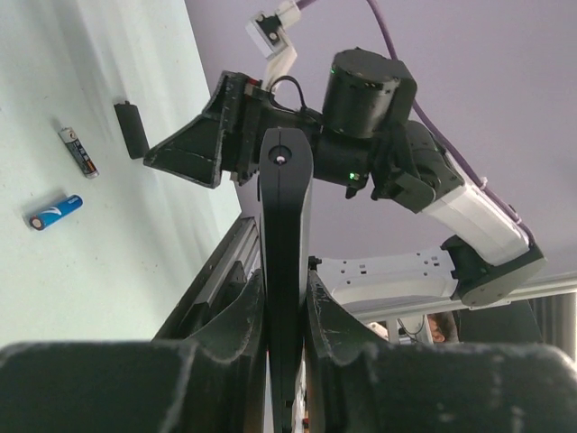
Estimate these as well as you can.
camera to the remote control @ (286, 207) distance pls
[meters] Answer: 0.083
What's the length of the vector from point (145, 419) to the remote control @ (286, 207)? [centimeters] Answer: 5.4
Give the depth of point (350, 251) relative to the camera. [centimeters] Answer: 85.9
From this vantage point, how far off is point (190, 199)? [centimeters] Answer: 49.8
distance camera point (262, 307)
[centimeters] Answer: 10.7
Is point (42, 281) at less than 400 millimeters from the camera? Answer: yes
